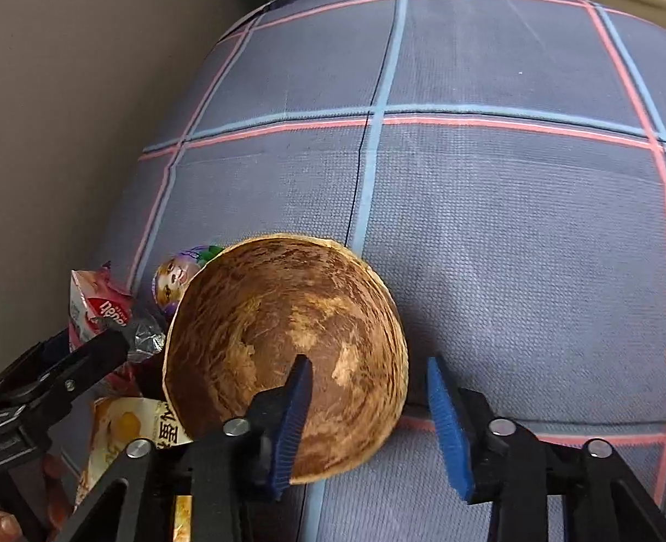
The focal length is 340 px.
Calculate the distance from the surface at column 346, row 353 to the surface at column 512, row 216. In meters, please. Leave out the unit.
0.098

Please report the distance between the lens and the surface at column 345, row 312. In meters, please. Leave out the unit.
0.145

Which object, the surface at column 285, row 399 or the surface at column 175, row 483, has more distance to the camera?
surface at column 285, row 399

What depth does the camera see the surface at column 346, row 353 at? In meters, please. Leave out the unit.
0.145

